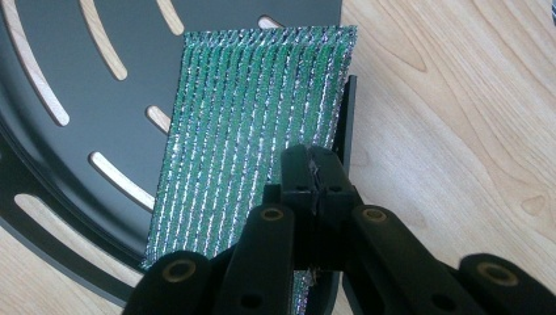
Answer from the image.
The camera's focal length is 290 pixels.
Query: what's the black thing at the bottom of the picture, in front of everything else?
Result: it looks like the robot's gripper, with its jaws pointing into the scene.
Query: Checking: how far is pixel <217, 84> from the green sponge seen at <253, 131> in centimeters? Leave out the unit.
Result: 2.7
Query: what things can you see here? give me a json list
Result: ["green and silver striped scrubbing pad", "dark round tray with slots", "black gripper", "light wooden surface"]
Query: Tell me the distance from the viewpoint to the green sponge seen at <253, 131>. In centimeters, please. Leave out the unit.
Result: 12.4
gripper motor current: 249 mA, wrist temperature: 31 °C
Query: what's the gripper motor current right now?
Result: the gripper motor current is 249 mA.
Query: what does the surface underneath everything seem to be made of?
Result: it seems to be light wood, or something with a wood-grain finish.
